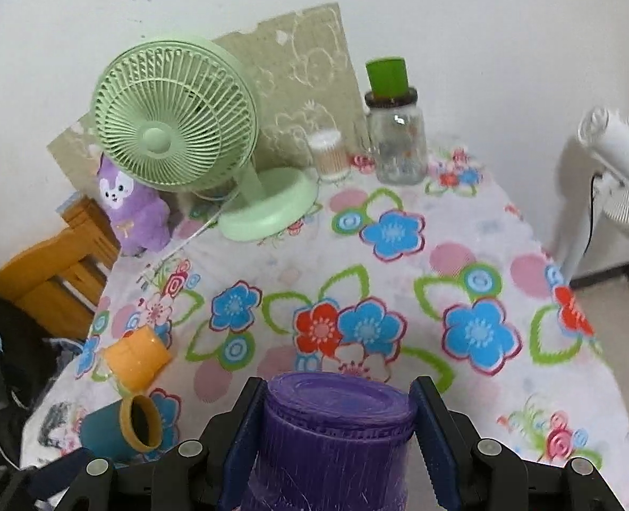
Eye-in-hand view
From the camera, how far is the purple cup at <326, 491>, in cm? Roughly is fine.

7cm or so.

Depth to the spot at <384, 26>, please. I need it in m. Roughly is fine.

I'd say 0.43m.

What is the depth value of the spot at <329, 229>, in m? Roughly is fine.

The camera is 0.45m from the spot at <329, 229>.

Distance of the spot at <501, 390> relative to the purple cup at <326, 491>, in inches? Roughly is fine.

I get 9in.

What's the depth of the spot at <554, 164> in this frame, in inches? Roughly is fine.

Its depth is about 23in.

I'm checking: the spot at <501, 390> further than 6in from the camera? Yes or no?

Yes.

